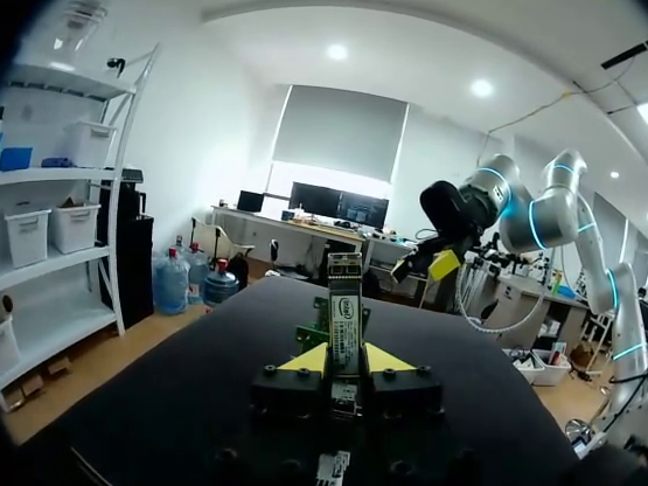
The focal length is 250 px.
> Quick one: depth of the spot at pixel 501,68?
1) 0.8 metres 2) 1.3 metres
2
> How much distance separates the camera from the spot at pixel 391,117?
1) 4.3 metres 2) 1.1 metres 3) 2.8 metres 4) 1.8 metres
3
> Based on this photo, what's the distance between the spot at pixel 305,266 and the spot at pixel 394,62?
1) 0.4 metres 2) 2.6 metres 3) 0.8 metres 4) 1.4 metres
2
